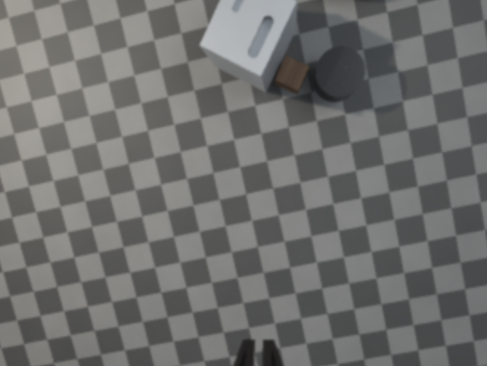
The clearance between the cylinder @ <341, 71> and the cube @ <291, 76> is 0.005 metres.
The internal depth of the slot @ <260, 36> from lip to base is 0.009 metres.
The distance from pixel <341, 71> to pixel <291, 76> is 0.045 metres.
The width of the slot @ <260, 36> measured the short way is 0.009 metres.
